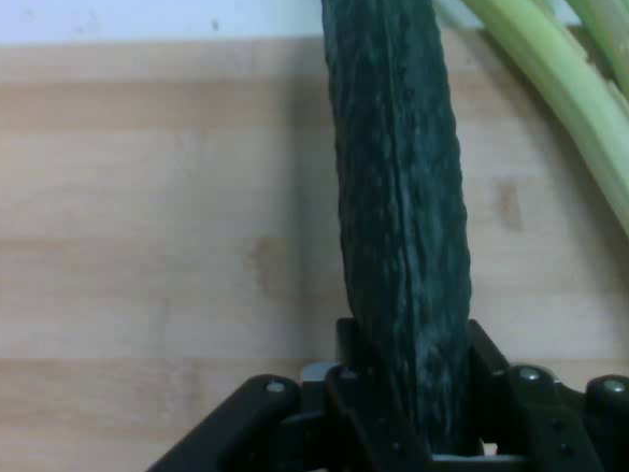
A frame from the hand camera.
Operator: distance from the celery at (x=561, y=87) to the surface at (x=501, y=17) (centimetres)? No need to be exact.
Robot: 4 centimetres
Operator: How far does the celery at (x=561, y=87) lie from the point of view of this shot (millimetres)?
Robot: 250 millimetres
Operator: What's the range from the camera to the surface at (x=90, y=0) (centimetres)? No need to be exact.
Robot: 30 centimetres
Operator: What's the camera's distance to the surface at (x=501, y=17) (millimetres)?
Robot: 267 millimetres
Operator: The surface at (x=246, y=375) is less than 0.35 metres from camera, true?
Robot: yes
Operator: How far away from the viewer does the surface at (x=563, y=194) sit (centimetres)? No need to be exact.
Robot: 26 centimetres
